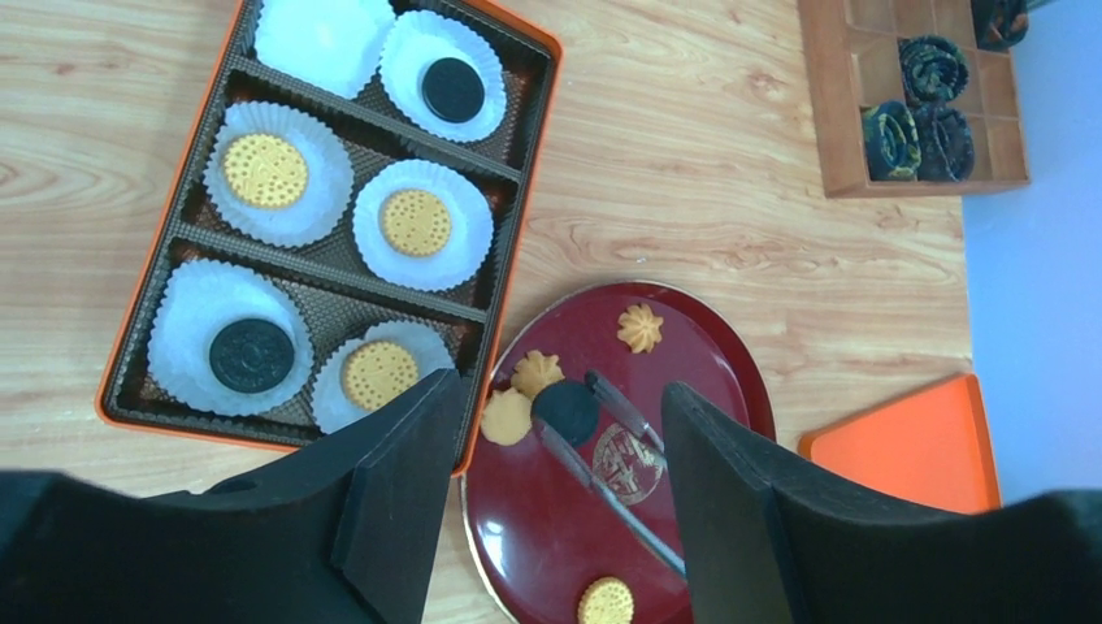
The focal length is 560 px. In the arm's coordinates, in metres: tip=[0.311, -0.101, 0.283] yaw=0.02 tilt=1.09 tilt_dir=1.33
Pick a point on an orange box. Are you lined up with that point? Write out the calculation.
Orange box: at (525, 169)
Where the gripper would land if it went straight down: (386, 394)
Error right in the picture: about 0.078 m
Error up in the picture: about 0.161 m
Picture right, in the arm's axes = (cos(yaw), sin(yaw)) = (cos(0.02), sin(0.02)) = (1.000, 0.020)
Picture up, in the arm's axes = (-sin(yaw), cos(yaw)) = (-0.020, 1.000)
Move = error right * picture right + error up * picture up = 0.078 * (1.000, 0.020) + 0.161 * (-0.020, 1.000) = (0.075, 0.163) m
New position = tip + move = (0.311, -0.101) + (0.075, 0.163) = (0.386, 0.062) m
Length of the move = sqrt(0.075^2 + 0.163^2) = 0.179 m
Lined up (within 0.02 m)? 0.179 >= 0.02, so no
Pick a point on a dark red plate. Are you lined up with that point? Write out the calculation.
Dark red plate: at (728, 377)
Where the gripper would land if it went straight down: (386, 394)
Error right in the picture: about 0.312 m
Error up in the picture: about 0.024 m
Picture right, in the arm's axes = (cos(yaw), sin(yaw)) = (cos(0.02), sin(0.02)) = (1.000, 0.020)
Picture up, in the arm's axes = (-sin(yaw), cos(yaw)) = (-0.020, 1.000)
Move = error right * picture right + error up * picture up = 0.312 * (1.000, 0.020) + 0.024 * (-0.020, 1.000) = (0.312, 0.030) m
New position = tip + move = (0.311, -0.101) + (0.312, 0.030) = (0.623, -0.071) m
Length of the move = sqrt(0.312^2 + 0.030^2) = 0.313 m
Lined up (within 0.02 m)? 0.313 >= 0.02, so no
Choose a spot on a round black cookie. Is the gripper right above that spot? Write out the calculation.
Round black cookie: at (565, 410)
Where the gripper would land if it went straight down: (386, 394)
Error right in the picture: about 0.132 m
Error up in the picture: about -0.009 m
Picture right, in the arm's axes = (cos(yaw), sin(yaw)) = (cos(0.02), sin(0.02)) = (1.000, 0.020)
Picture up, in the arm's axes = (-sin(yaw), cos(yaw)) = (-0.020, 1.000)
Move = error right * picture right + error up * picture up = 0.132 * (1.000, 0.020) + (-0.009) * (-0.020, 1.000) = (0.132, -0.006) m
New position = tip + move = (0.311, -0.101) + (0.132, -0.006) = (0.443, -0.107) m
Length of the move = sqrt(0.132^2 + (-0.006)^2) = 0.132 m
Lined up (within 0.02 m)? 0.132 >= 0.02, so no
